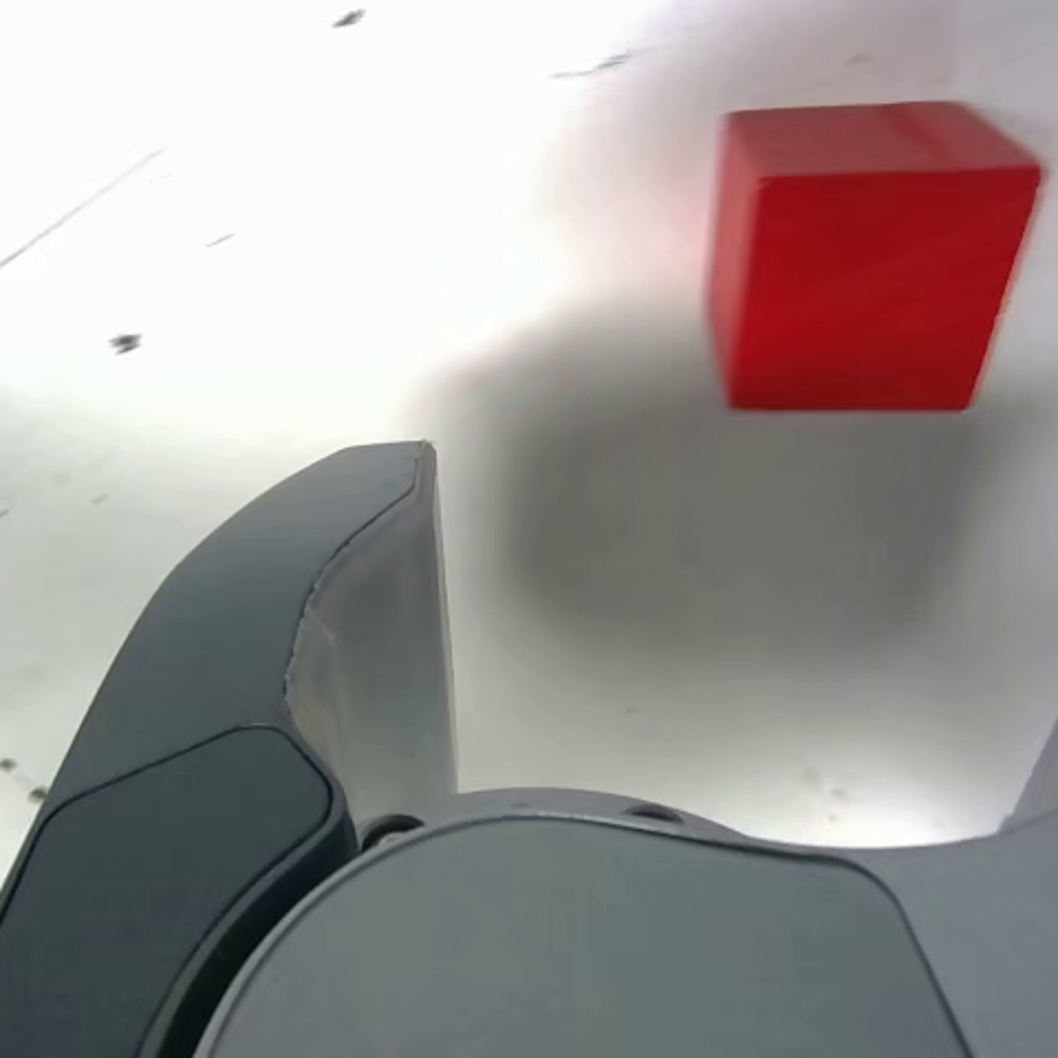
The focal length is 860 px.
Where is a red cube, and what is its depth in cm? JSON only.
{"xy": [869, 221], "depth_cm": 12.6}
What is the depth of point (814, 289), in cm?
13.2
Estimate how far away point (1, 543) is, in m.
0.25
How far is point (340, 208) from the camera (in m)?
0.18
